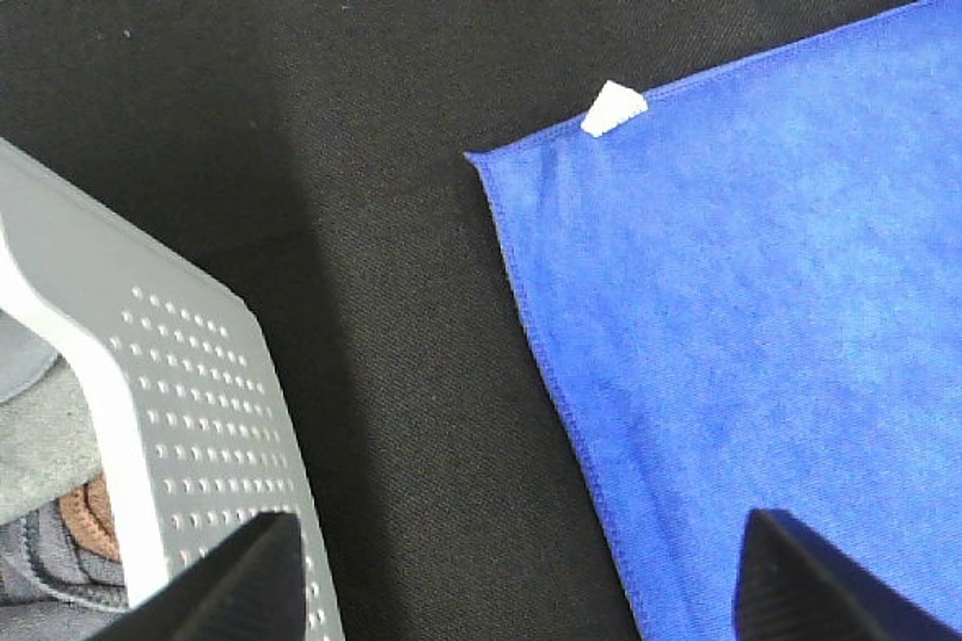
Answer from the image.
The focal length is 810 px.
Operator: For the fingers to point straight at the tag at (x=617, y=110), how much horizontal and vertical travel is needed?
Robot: right 0.048 meters, then up 0.047 meters
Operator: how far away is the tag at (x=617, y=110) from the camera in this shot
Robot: 0.367 meters
